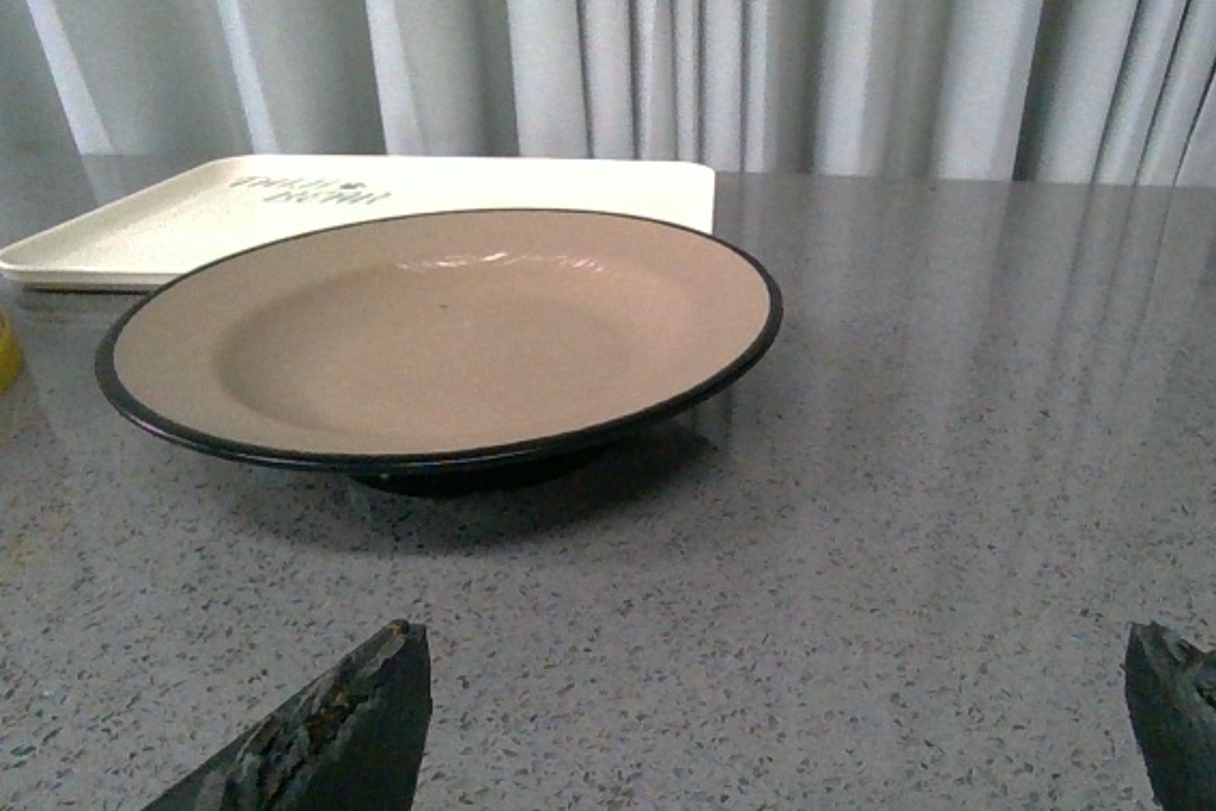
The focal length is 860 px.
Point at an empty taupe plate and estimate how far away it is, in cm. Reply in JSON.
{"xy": [442, 340], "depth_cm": 34.5}
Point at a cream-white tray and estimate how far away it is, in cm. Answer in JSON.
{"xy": [261, 207], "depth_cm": 57.5}
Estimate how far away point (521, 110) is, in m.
0.683
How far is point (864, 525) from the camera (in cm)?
26.6
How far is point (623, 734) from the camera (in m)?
0.194
